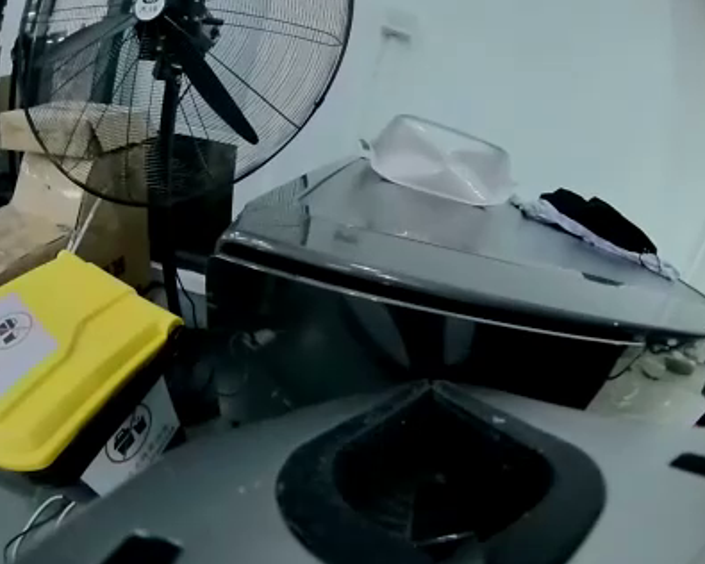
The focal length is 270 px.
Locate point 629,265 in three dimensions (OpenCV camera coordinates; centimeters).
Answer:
(35.4, -1.0, 23.3)

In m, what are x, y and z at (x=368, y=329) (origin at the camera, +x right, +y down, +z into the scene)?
(0.006, 0.020, 0.114)

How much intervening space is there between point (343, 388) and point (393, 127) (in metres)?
0.276

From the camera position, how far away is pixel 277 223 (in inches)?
5.29

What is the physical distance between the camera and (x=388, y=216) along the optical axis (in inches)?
6.68

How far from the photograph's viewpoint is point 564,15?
1.395 feet

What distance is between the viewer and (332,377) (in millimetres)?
127

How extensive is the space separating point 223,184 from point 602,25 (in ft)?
4.500

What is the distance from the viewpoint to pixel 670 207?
2.205 ft

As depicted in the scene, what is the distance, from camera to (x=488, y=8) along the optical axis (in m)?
0.482

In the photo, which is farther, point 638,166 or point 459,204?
point 638,166

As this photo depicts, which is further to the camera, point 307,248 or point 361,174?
point 361,174

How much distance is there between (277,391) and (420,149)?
27.3 centimetres

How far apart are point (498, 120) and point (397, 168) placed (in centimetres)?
64.6

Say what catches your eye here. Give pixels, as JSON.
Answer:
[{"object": "standing fan", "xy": [197, 20]}]

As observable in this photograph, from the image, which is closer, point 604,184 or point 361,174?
point 361,174

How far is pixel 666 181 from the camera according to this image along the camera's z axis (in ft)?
2.023

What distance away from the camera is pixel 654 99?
468 mm
